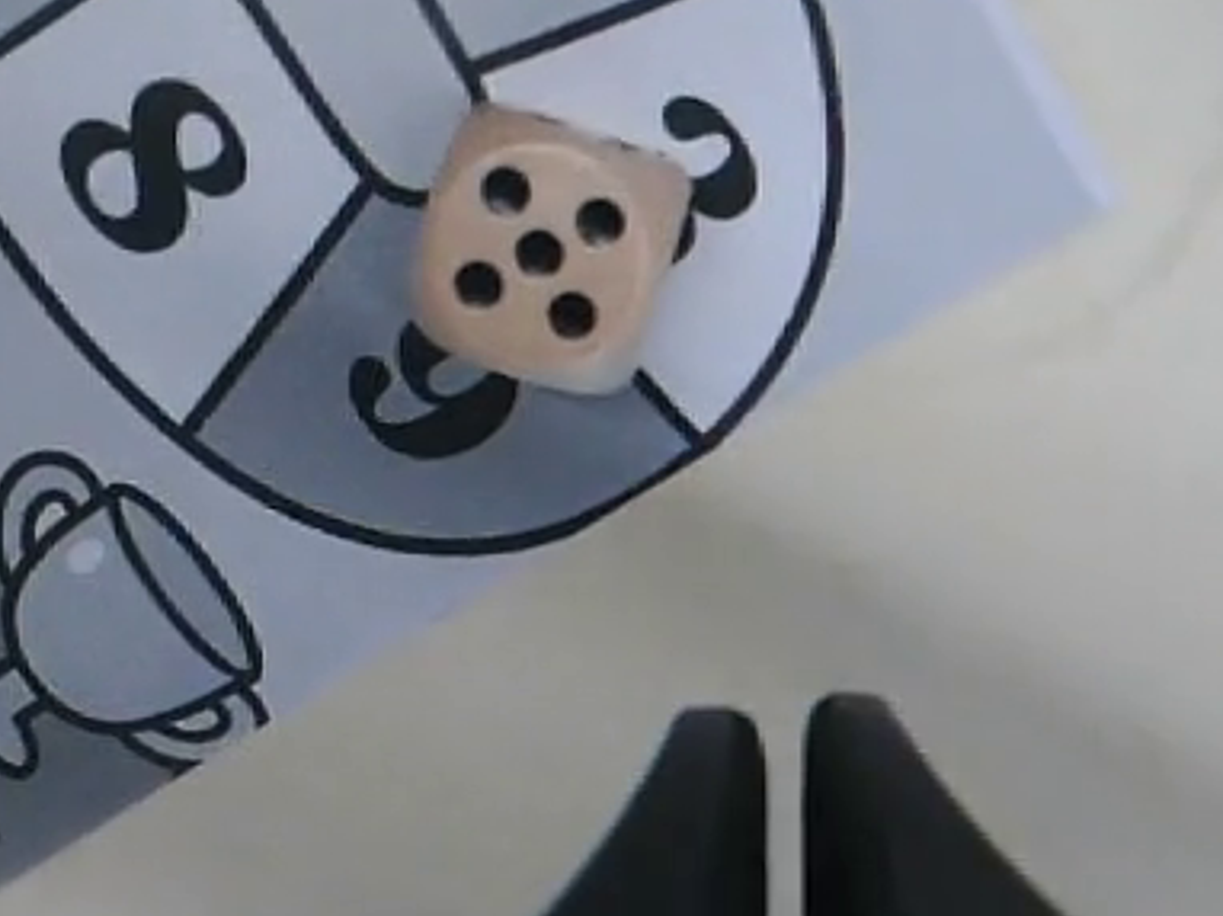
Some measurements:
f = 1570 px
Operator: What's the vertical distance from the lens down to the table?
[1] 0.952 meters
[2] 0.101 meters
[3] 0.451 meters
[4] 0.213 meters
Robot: [4] 0.213 meters
